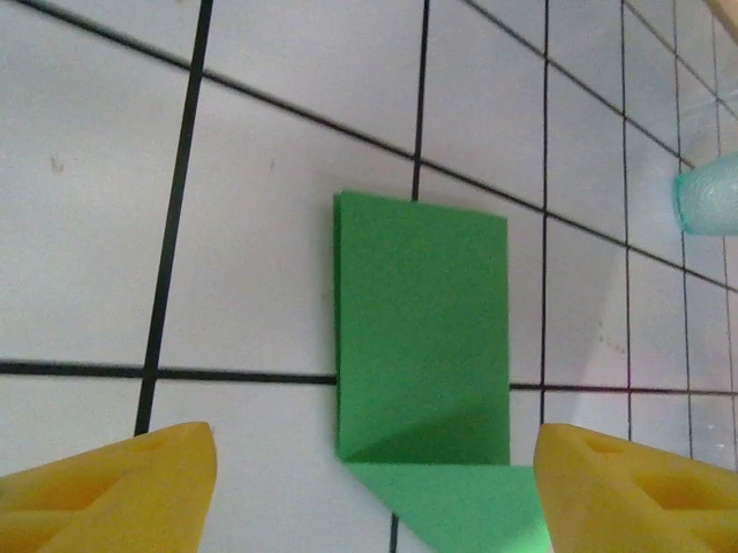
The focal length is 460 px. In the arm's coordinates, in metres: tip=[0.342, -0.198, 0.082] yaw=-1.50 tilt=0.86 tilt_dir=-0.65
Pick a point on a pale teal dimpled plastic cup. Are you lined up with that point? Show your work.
Pale teal dimpled plastic cup: at (706, 190)
Going straight down, the gripper lands at: (238, 407)
Offset right in the image ≈ 0.356 m
Offset up in the image ≈ 0.141 m
Image right, in the arm's axes = (cos(yaw), sin(yaw)) = (cos(-1.50), sin(-1.50)) = (0.071, -0.997)
Image up, in the arm's axes = (-sin(yaw), cos(yaw)) = (0.997, 0.071)
Move = offset right × image right + offset up × image up = 0.356 × (0.071, -0.997) + 0.141 × (0.997, 0.071) = (0.166, -0.345) m
New position = tip + move = (0.342, -0.198) + (0.166, -0.345) = (0.508, -0.543) m
Distance to move = √(0.166² + (-0.345)²) = 0.383 m
Lined up (within 0.02 m)? 0.383 ≥ 0.02, so no
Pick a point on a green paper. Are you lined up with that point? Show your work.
Green paper: at (421, 270)
Going straight down, the gripper lands at: (238, 407)
Offset right in the image ≈ 0.078 m
Offset up in the image ≈ 0.054 m
Image right, in the arm's axes = (cos(yaw), sin(yaw)) = (cos(-1.50), sin(-1.50)) = (0.071, -0.997)
Image up, in the arm's axes = (-sin(yaw), cos(yaw)) = (0.997, 0.071)
Move = offset right × image right + offset up × image up = 0.078 × (0.071, -0.997) + 0.054 × (0.997, 0.071) = (0.059, -0.074) m
New position = tip + move = (0.342, -0.198) + (0.059, -0.074) = (0.401, -0.272) m
Distance to move = √(0.059² + (-0.074)²) = 0.095 m
Lined up (within 0.02 m)? 0.095 ≥ 0.02, so no
